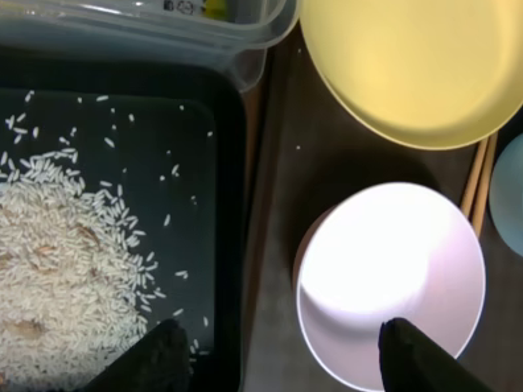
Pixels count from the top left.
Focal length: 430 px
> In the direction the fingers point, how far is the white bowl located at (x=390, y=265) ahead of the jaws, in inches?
6.6 inches
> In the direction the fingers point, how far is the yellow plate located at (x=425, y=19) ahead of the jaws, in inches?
9.7 inches
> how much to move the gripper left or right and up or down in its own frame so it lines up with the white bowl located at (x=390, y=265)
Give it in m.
right: 0.074 metres / down: 0.101 metres
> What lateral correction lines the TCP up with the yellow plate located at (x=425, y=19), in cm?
right: 10.0 centimetres
